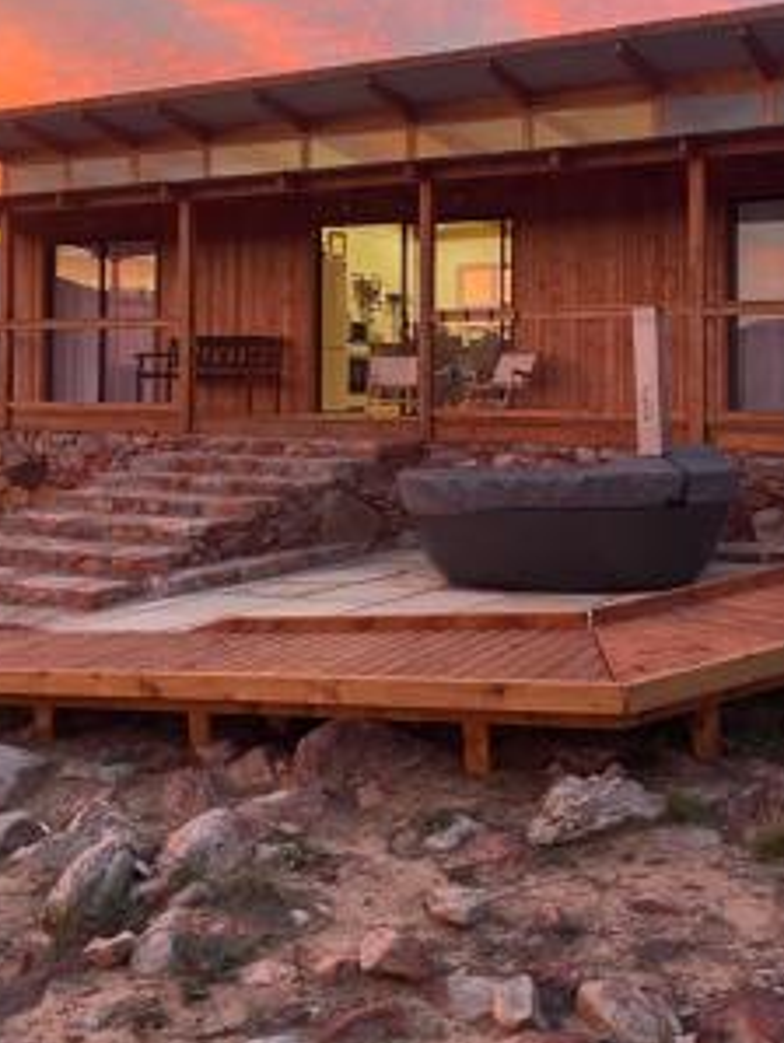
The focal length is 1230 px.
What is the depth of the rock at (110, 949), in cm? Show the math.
Endpoints: (82, 955), (137, 940)
Actual size ≈ 18.4 cm
Apparent size = √((137 - 82)² + (955 - 940)²) = 57 px
Distance from the camera = focal length × actual size / apparent size = 1230 × 18.4 / 57 = 397.1 cm
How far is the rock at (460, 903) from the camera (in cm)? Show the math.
Endpoints: (425, 906), (487, 906)
Actual size ≈ 20.6 cm
Apparent size = 487 - 425 = 62 px
Distance from the camera = focal length × actual size / apparent size = 1230 × 20.6 / 62 = 408.7 cm
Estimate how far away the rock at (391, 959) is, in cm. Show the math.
Endpoints: (357, 957), (434, 957)
Actual size ≈ 23.5 cm
Apparent size = 434 - 357 = 77 px
Distance from the camera = focal length × actual size / apparent size = 1230 × 23.5 / 77 = 375.4 cm
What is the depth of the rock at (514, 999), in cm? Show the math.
Endpoints: (514, 975), (514, 1032)
Actual size ≈ 16.2 cm
Apparent size = 1032 - 975 = 57 px
Distance from the camera = focal length × actual size / apparent size = 1230 × 16.2 / 57 = 349.6 cm
